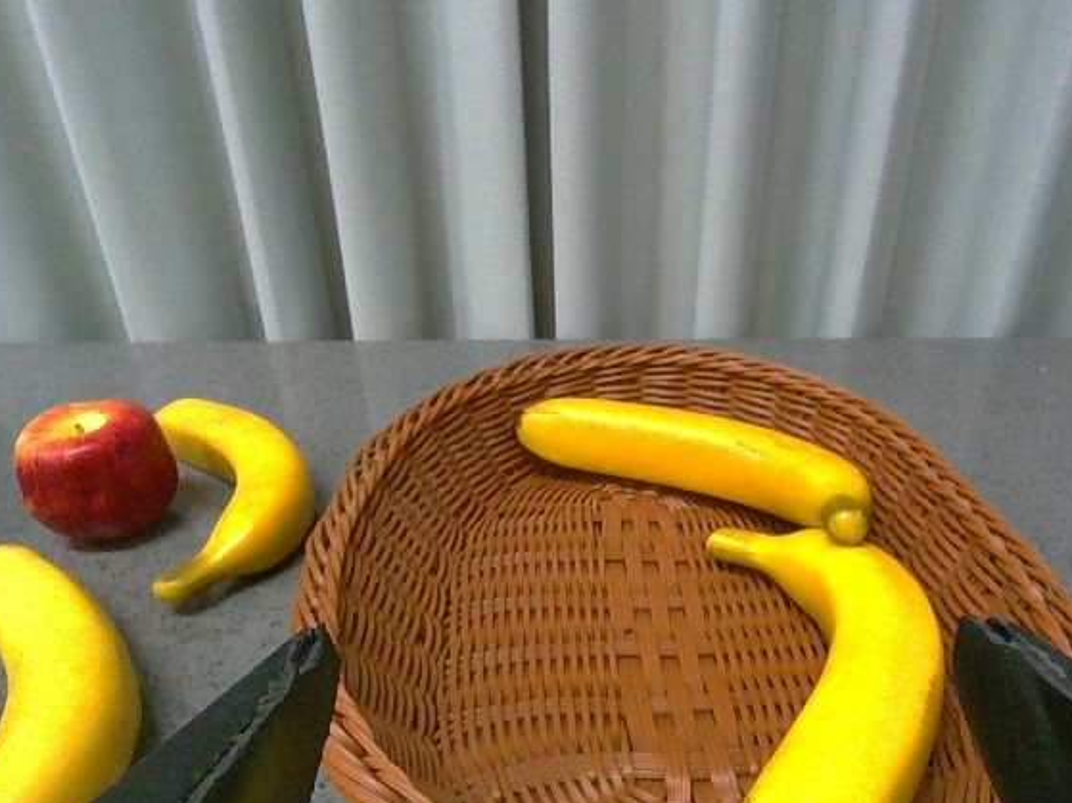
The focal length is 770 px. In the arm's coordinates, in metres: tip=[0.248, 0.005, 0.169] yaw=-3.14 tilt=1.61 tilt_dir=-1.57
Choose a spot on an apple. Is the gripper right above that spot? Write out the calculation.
Apple: pixel (96, 474)
Where the gripper would land: below the picture
Error right in the picture ≈ -0.233 m
Error up in the picture ≈ 0.239 m
Picture right, in the arm's axes = (cos(yaw), sin(yaw)) = (cos(-3.14), sin(-3.14)) = (-1.000, -0.002)
Picture up, in the arm's axes = (-sin(yaw), cos(yaw)) = (0.002, -1.000)
Move = error right × picture right + error up × picture up = -0.233 × (-1.000, -0.002) + 0.239 × (0.002, -1.000) = (0.233, -0.239) m
Target = tip + move = (0.248, 0.005) + (0.233, -0.239) = (0.481, -0.234) m
Length of the move = √(0.233² + (-0.239)²) = 0.334 m
Lined up (within 0.02 m)? 0.334 ≥ 0.02, so no
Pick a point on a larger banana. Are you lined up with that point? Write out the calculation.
Larger banana: pixel (64, 738)
Where the gripper would land: below the picture
Error right in the picture ≈ -0.164 m
Error up in the picture ≈ 0.088 m
Picture right, in the arm's axes = (cos(yaw), sin(yaw)) = (cos(-3.14), sin(-3.14)) = (-1.000, -0.002)
Picture up, in the arm's axes = (-sin(yaw), cos(yaw)) = (0.002, -1.000)
Move = error right × picture right + error up × picture up = -0.164 × (-1.000, -0.002) + 0.088 × (0.002, -1.000) = (0.164, -0.088) m
Target = tip + move = (0.248, 0.005) + (0.164, -0.088) = (0.412, -0.083) m
Length of the move = √(0.164² + (-0.088)²) = 0.186 m
Lined up (within 0.02 m)? 0.186 ≥ 0.02, so no
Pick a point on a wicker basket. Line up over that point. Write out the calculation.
Wicker basket: pixel (570, 690)
Where the gripper would land: below the picture
Error right in the picture ≈ -0.009 m
Error up in the picture ≈ 0.137 m
Picture right, in the arm's axes = (cos(yaw), sin(yaw)) = (cos(-3.14), sin(-3.14)) = (-1.000, -0.002)
Picture up, in the arm's axes = (-sin(yaw), cos(yaw)) = (0.002, -1.000)
Move = error right × picture right + error up × picture up = -0.009 × (-1.000, -0.002) + 0.137 × (0.002, -1.000) = (0.009, -0.137) m
Target = tip + move = (0.248, 0.005) + (0.009, -0.137) = (0.257, -0.132) m
Length of the move = √(0.009² + (-0.137)²) = 0.137 m
Lined up before moving (within 0.02 m)? 0.137 ≥ 0.02, so no
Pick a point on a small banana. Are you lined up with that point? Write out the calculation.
Small banana: pixel (771, 470)
Where the gripper would land: below the picture
Error right in the picture ≈ 0.085 m
Error up in the picture ≈ 0.232 m
Picture right, in the arm's axes = (cos(yaw), sin(yaw)) = (cos(-3.14), sin(-3.14)) = (-1.000, -0.002)
Picture up, in the arm's axes = (-sin(yaw), cos(yaw)) = (0.002, -1.000)
Move = error right × picture right + error up × picture up = 0.085 × (-1.000, -0.002) + 0.232 × (0.002, -1.000) = (-0.085, -0.232) m
Target = tip + move = (0.248, 0.005) + (-0.085, -0.232) = (0.163, -0.227) m
Length of the move = √((-0.085)² + (-0.232)²) = 0.247 m
Lined up (within 0.02 m)? 0.247 ≥ 0.02, so no
